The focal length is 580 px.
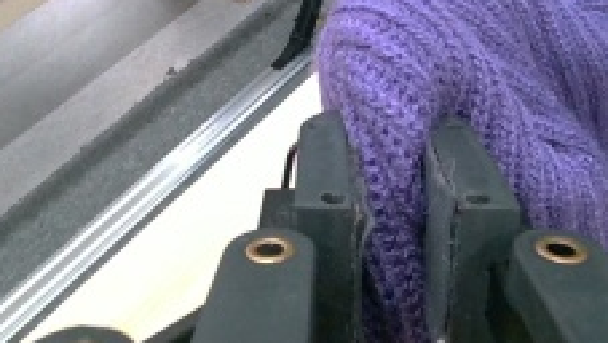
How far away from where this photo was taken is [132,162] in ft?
4.432

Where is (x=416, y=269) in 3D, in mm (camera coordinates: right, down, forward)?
(18, 15, 93)

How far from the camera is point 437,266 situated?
0.283 ft

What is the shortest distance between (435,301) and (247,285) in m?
0.035

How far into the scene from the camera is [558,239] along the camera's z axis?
0.072 m

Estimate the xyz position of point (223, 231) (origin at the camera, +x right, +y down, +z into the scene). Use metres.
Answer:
(-0.059, 0.044, 0.435)

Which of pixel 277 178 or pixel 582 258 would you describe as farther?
pixel 277 178

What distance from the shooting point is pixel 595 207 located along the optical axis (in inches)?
4.82

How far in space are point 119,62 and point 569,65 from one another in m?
1.579

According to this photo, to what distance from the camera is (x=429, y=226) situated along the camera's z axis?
90 mm

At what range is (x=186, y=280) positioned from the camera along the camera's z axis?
415 millimetres

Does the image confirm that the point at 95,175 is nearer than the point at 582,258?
No

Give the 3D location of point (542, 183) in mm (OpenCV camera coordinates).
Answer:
(47, 2, 114)

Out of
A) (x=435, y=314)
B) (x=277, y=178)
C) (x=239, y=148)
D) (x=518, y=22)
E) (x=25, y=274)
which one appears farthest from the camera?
(x=25, y=274)

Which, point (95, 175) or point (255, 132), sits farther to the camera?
point (95, 175)

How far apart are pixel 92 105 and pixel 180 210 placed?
1157 mm

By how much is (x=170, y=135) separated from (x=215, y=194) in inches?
37.71

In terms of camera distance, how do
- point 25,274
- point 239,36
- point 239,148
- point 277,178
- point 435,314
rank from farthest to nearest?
point 239,36 > point 25,274 > point 239,148 > point 277,178 > point 435,314

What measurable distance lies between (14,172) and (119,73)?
36.2 cm

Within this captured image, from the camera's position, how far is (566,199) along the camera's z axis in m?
0.117

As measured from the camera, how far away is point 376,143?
9.5 cm

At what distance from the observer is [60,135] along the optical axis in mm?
1454
